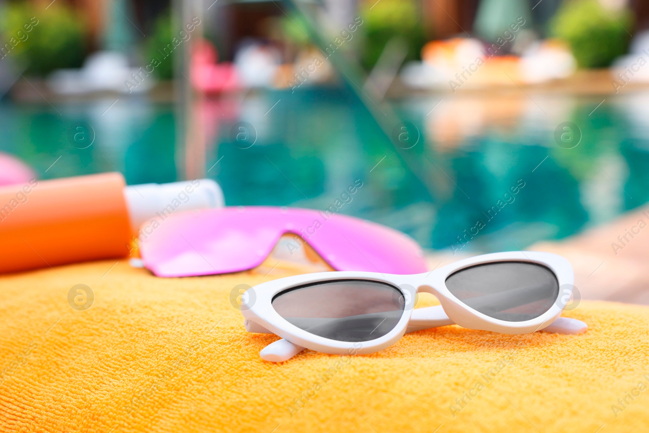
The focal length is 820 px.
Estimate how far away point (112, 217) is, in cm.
50.8
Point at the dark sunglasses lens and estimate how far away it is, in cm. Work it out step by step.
Pixel: (342, 308)
Edge pixels: (272, 307), (402, 311)
Size in pixels = sqrt((402 - 272)**2 + (311 - 307)**2) = 130 px
True size ~ 5.4 cm
Depth = focal length * true size / size in pixels = 820 * 5.4 / 130 = 34.1 cm
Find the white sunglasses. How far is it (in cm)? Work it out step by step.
Pixel: (394, 303)
Edge pixels: (246, 319), (570, 287)
Size in pixels = sqrt((570 - 246)**2 + (319 - 287)**2) = 326 px
True size ~ 13.8 cm
Depth = focal length * true size / size in pixels = 820 * 13.8 / 326 = 34.7 cm
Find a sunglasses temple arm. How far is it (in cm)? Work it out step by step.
Pixel: (443, 319)
Edge pixels: (411, 318), (587, 327)
Size in pixels = sqrt((587 - 411)**2 + (327 - 318)**2) = 176 px
True size ~ 7.9 cm
Depth = focal length * true size / size in pixels = 820 * 7.9 / 176 = 36.8 cm
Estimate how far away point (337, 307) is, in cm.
34.4
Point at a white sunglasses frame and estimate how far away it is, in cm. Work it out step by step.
Pixel: (409, 287)
Edge pixels: (246, 324), (570, 287)
Size in pixels = sqrt((570 - 246)**2 + (324 - 287)**2) = 326 px
True size ~ 13.7 cm
Depth = focal length * true size / size in pixels = 820 * 13.7 / 326 = 34.5 cm
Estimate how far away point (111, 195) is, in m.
0.510
